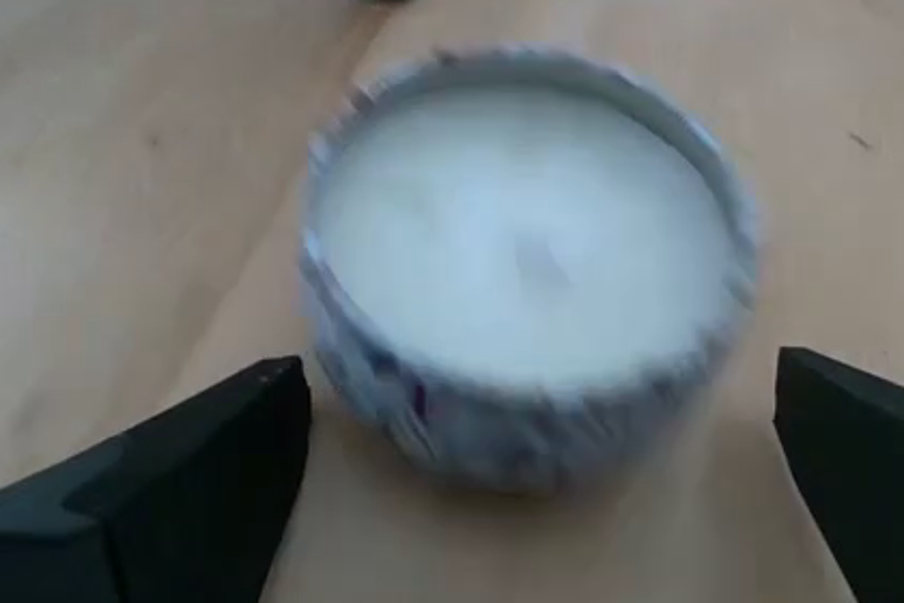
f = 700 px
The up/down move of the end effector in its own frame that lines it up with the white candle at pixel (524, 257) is 0.02 meters up.
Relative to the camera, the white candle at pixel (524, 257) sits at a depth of 0.10 meters.
